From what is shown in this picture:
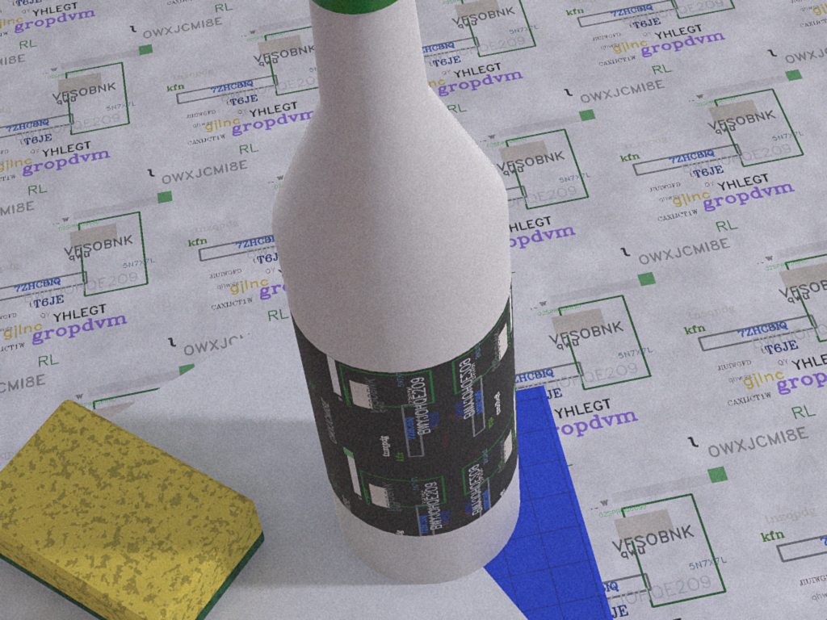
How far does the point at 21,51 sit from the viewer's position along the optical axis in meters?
1.788

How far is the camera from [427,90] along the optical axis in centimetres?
45.9

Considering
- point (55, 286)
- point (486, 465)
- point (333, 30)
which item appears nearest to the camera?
point (333, 30)

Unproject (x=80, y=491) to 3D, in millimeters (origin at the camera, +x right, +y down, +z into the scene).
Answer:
(-134, 73, 632)

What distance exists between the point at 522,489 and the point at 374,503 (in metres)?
0.091

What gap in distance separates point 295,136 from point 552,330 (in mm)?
373

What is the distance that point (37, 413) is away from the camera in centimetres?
148.7

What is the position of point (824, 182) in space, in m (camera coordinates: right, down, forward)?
(0.414, -0.128, 1.585)

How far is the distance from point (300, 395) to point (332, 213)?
0.230 m

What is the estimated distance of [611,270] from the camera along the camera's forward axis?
1539 millimetres

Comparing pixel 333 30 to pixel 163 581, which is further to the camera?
pixel 163 581

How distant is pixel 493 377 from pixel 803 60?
124.8cm

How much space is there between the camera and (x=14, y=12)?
182.8cm

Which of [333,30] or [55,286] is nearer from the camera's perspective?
[333,30]

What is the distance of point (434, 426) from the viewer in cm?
53.8

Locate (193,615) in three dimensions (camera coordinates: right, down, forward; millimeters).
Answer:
(-86, 120, 617)

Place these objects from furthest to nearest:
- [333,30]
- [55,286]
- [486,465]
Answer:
[55,286]
[486,465]
[333,30]

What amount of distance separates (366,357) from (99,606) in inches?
7.19

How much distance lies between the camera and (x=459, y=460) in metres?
0.561

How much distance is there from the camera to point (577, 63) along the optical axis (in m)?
1.711

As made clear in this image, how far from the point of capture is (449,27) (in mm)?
1760

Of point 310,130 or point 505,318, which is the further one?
point 505,318
